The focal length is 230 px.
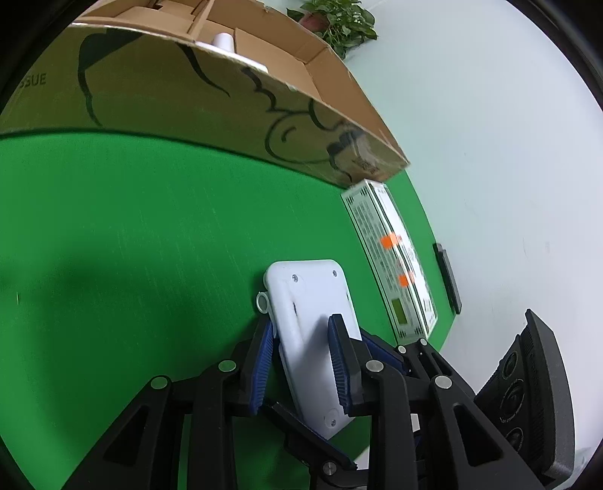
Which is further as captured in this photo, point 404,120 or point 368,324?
point 404,120

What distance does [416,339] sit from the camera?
0.203 meters

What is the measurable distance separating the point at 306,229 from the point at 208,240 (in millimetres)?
81

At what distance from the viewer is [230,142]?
137 mm

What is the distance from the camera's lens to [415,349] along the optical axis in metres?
0.168

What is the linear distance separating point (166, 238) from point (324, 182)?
0.535 feet

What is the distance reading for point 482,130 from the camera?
451 mm

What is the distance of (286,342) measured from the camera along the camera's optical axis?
11.0cm

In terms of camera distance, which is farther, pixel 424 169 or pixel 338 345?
pixel 424 169

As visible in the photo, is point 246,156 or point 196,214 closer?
point 196,214

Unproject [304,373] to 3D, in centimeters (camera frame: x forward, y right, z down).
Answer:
(11.2, 0.0, 6.0)

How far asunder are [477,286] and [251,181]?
69.9 centimetres

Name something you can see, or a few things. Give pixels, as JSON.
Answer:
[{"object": "white roll", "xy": [222, 40]}]

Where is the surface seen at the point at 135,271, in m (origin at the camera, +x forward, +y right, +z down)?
(0.083, -0.076, 0.005)

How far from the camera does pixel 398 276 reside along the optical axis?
0.693ft

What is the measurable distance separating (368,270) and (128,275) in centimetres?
19.9

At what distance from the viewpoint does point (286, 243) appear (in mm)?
156

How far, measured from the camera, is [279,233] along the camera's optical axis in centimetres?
15.5
